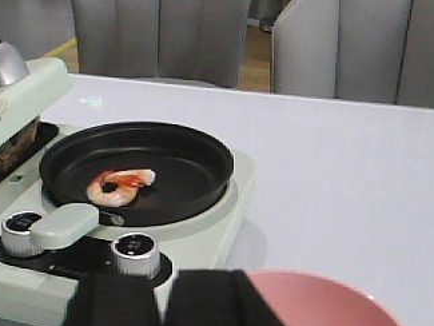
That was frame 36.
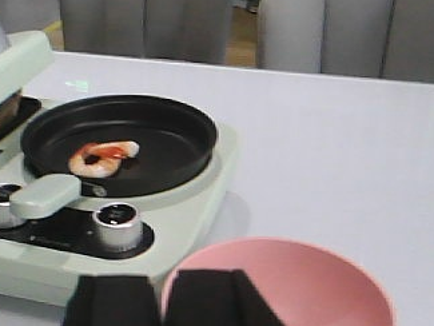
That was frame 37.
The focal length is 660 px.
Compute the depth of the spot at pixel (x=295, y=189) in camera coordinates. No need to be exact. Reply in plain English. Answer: From the viewpoint of this photo, the spot at pixel (x=295, y=189) is 25 inches away.
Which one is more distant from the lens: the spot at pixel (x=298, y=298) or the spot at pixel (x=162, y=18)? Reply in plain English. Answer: Of the spot at pixel (x=298, y=298) and the spot at pixel (x=162, y=18), the more remote from the camera is the spot at pixel (x=162, y=18).
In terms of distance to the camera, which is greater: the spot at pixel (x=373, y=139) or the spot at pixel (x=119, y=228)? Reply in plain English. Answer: Between the spot at pixel (x=373, y=139) and the spot at pixel (x=119, y=228), the object deeper in the scene is the spot at pixel (x=373, y=139).
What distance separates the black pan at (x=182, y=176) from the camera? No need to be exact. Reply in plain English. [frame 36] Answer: Along the camera's viewing axis, the black pan at (x=182, y=176) is 23 inches out.
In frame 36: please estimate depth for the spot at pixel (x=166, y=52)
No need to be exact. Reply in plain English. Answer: The photo places the spot at pixel (x=166, y=52) at a depth of 73 inches.
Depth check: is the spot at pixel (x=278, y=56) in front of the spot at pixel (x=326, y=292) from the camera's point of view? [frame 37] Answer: no
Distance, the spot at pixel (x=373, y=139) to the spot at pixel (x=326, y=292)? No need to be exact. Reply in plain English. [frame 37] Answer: distance from the spot at pixel (x=373, y=139) to the spot at pixel (x=326, y=292) is roughly 14 inches
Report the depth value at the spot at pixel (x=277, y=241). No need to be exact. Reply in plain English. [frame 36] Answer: The z-distance from the camera to the spot at pixel (x=277, y=241) is 24 inches.
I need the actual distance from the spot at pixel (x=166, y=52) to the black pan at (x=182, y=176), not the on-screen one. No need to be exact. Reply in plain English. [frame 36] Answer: Taking depth into account, the spot at pixel (x=166, y=52) and the black pan at (x=182, y=176) are 52 inches apart.
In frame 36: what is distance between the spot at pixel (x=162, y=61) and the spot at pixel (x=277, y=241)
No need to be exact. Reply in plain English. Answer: The spot at pixel (x=277, y=241) lies at a distance from the spot at pixel (x=162, y=61) of about 53 inches.
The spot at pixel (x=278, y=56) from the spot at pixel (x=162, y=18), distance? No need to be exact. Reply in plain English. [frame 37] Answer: The real-world distance between the spot at pixel (x=278, y=56) and the spot at pixel (x=162, y=18) is approximately 25 inches.
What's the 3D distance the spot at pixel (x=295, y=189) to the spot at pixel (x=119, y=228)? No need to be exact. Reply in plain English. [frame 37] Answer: The actual distance between the spot at pixel (x=295, y=189) and the spot at pixel (x=119, y=228) is close to 10 inches.
